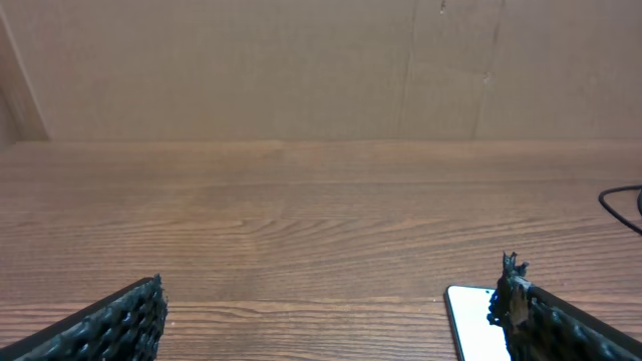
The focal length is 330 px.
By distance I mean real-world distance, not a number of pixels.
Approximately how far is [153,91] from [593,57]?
2.551 feet

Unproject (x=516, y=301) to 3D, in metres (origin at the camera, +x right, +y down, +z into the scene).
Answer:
(0.049, 0.030, 0.082)

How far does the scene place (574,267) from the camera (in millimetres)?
333

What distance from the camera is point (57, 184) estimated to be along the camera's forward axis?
0.482 meters

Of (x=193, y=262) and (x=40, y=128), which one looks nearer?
(x=193, y=262)

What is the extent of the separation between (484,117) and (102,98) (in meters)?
0.707

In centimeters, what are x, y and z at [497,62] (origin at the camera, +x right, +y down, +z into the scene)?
(30.6, -20.7, 56.4)

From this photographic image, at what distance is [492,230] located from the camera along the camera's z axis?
1.269 feet

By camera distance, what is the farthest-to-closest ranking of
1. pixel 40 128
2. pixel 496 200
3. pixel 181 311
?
1. pixel 40 128
2. pixel 496 200
3. pixel 181 311

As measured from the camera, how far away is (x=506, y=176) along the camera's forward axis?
0.499m

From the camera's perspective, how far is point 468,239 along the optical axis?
1.221ft

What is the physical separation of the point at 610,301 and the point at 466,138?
0.384m

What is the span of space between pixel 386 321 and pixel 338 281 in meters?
0.060

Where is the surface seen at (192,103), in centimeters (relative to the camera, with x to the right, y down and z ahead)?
(-23.8, -14.2, 59.5)

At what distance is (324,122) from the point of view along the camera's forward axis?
61.4 centimetres

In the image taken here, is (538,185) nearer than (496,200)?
No

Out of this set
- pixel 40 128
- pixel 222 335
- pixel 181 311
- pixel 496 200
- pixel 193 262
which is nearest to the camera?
pixel 222 335

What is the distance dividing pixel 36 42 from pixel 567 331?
765 millimetres

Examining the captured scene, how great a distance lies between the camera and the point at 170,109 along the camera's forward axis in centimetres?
60.0

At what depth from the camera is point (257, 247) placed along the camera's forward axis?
0.362m

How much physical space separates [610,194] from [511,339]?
0.517 metres

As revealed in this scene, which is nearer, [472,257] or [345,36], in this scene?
[472,257]

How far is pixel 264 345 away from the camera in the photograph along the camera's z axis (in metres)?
0.259
